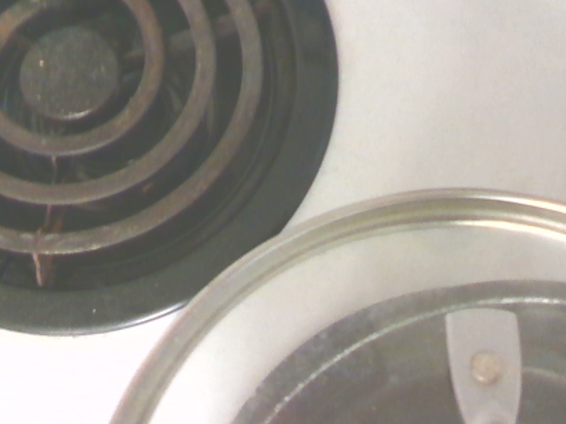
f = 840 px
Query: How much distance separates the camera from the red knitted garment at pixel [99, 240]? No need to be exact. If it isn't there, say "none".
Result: none
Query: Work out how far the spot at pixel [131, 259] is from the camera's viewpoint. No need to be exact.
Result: ~0.29m
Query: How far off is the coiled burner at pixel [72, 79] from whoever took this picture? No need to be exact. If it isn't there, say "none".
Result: ~0.30m
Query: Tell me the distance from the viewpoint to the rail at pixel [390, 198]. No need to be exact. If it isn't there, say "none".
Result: none
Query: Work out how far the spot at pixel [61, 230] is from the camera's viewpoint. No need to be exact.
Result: ~0.29m
